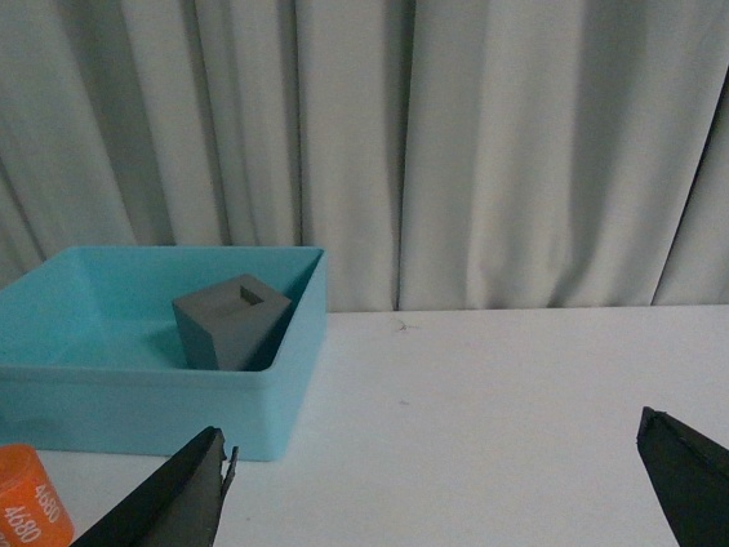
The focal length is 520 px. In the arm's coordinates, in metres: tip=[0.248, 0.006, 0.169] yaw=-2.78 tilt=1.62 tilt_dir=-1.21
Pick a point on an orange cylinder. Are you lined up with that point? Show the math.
Orange cylinder: pixel (10, 507)
Spot straight below the gripper: below the picture
Gap right in the picture ≈ -0.249 m
Gap up in the picture ≈ 0.157 m
Picture right, in the arm's axes = (cos(yaw), sin(yaw)) = (cos(-2.78), sin(-2.78)) = (-0.935, -0.354)
Picture up, in the arm's axes = (-sin(yaw), cos(yaw)) = (0.354, -0.935)
Move = gap right × picture right + gap up × picture up = -0.249 × (-0.935, -0.354) + 0.157 × (0.354, -0.935) = (0.288, -0.059) m
New position = tip + move = (0.248, 0.006) + (0.288, -0.059) = (0.536, -0.053) m
Length of the move = √(0.288² + (-0.059)²) = 0.294 m
Lined up (within 0.02 m)? 0.294 ≥ 0.02, so no
